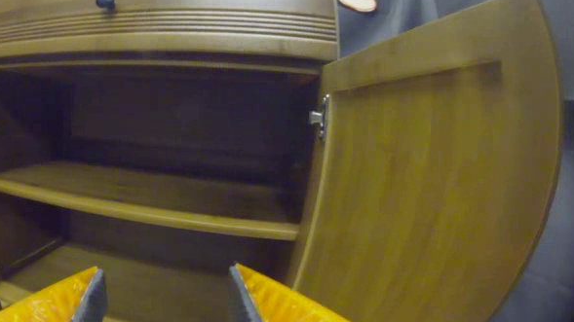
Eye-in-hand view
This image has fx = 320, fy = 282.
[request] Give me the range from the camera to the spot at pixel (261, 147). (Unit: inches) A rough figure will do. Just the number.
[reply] 28
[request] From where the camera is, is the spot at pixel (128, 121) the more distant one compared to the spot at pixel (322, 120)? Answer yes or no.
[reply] yes
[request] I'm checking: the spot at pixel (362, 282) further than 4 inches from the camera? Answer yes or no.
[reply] yes
